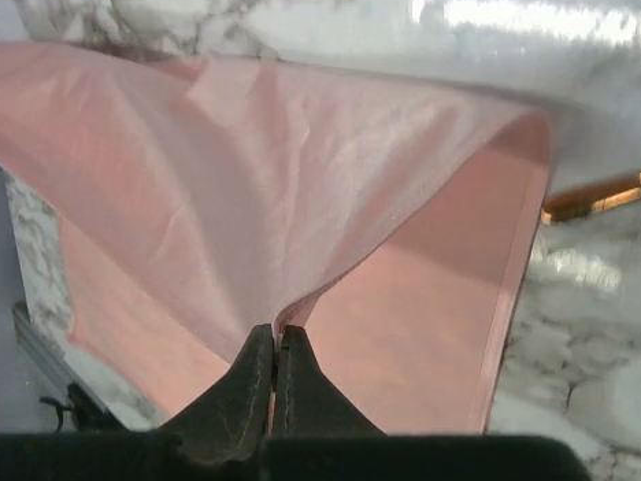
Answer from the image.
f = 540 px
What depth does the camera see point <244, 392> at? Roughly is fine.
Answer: 9 cm
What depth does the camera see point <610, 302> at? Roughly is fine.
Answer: 20 cm
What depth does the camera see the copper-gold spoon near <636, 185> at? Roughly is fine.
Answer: 19 cm
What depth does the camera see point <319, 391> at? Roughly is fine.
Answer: 10 cm
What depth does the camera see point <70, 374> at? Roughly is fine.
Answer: 69 cm
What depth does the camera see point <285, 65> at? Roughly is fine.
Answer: 29 cm
